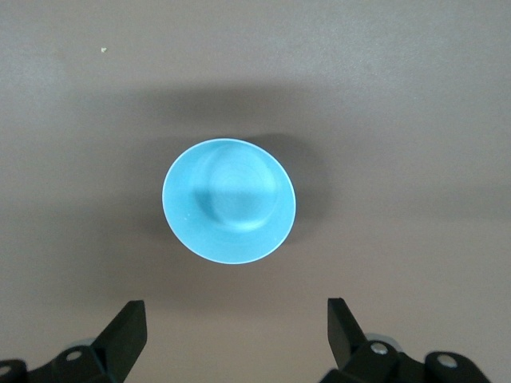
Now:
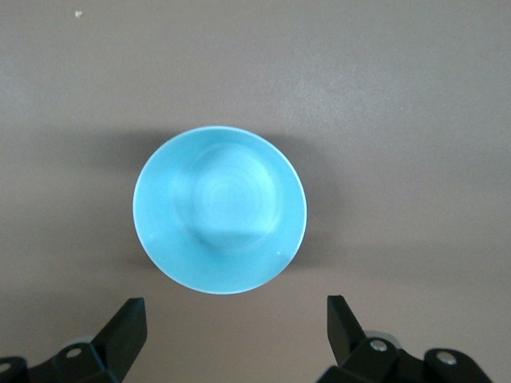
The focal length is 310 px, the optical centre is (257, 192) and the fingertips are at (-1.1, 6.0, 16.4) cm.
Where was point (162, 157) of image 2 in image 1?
[181, 163]
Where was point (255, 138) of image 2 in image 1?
[257, 148]
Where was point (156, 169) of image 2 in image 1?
[177, 172]
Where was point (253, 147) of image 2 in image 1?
[256, 150]
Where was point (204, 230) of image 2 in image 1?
[218, 213]
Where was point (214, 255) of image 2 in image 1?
[227, 233]
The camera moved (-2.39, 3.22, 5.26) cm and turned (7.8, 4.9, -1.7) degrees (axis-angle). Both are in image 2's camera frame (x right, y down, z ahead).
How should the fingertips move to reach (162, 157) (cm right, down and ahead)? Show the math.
In image 1: (181, 163)
Lens distortion: small
Corrected for the turn = (181, 163) rotated by (-7.8, -4.9, 1.7) degrees = (153, 202)
Disparity in y = 202 - 157 = 45 px
Pixels from centre = 202 - 192 = 10 px
Depth = (focal length × move down - pixels from centre × move ahead) / disparity = (310 × 3.22 - 10 × 5.26) / 45 = (998.2 - 52.6) / 45 = 945.6 / 45 = 21.0 cm
Right of the camera = (x - centre x) × depth / focal length = (162 - 257) × 21.0 / 310 = -6.4 cm
Down from the camera = (y - centre y) × depth / focal length = (157 - 192) × 21.0 / 310 = -2.4 cm
Offset = (right, down, depth) - fingertips = (-6.4, -2.4, 21.0) - (-1.1, 6.0, 16.4) = (-5.3, -8.4, 4.6) cm
Would the fingertips close on that exact spot? no
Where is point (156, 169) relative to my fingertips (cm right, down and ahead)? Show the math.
In image 1: (177, 172)
Lens distortion: small
Corrected for the turn = (177, 172) rotated by (-7.8, -4.9, 1.7) degrees = (148, 211)
Disparity in y = 211 - 169 = 42 px
Pixels from centre = 211 - 192 = 19 px
Depth = (focal length × move down - pixels from centre × move ahead) / disparity = (310 × 3.22 - 19 × 5.26) / 42 = (998.2 - 99.94) / 42 = 898.26 / 42 = 21.4 cm
Right of the camera = (x - centre x) × depth / focal length = (156 - 257) × 21.4 / 310 = -7.0 cm
Down from the camera = (y - centre y) × depth / focal length = (169 - 192) × 21.4 / 310 = -1.6 cm
Offset = (right, down, depth) - fingertips = (-7.0, -1.6, 21.4) - (-1.1, 6.0, 16.4) = (-5.9, -7.6, 5.0) cm
Would the fingertips close on that exact spot? no
